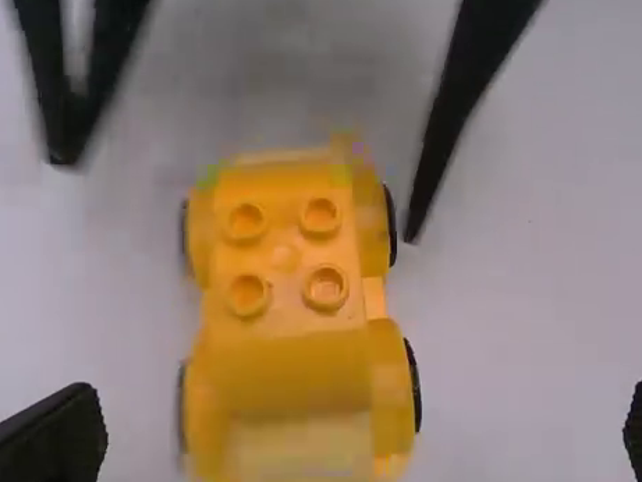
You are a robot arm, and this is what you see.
Query: What's the length of the vector from pixel (307, 88) to the yellow car at (290, 336)? [millimeters] No need to be exact. Spell it out.
Result: one hundred nineteen millimetres
Query: Pixel (621, 174) from pixel (63, 201), distance? [millimeters] No need to be exact. Spell it out.
Result: two hundred one millimetres
Query: Please compute the straight-line distance between pixel (121, 64) and pixel (556, 156). [millimeters] No need to be exact. Spell it out.
Result: one hundred fifty-four millimetres
Query: In terms of distance from the camera, does the yellow car at (290, 336) exceed pixel (556, 156)? Write 1 for yes and 0 for no.
Result: 0
Query: I need to know: is pixel (282, 187) nearer the camera than pixel (307, 88) is? Write 1 for yes and 0 for no.
Result: 1
